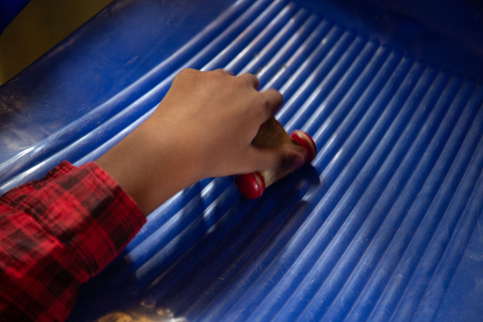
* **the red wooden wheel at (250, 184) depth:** 458 mm
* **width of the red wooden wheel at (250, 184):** 24 mm
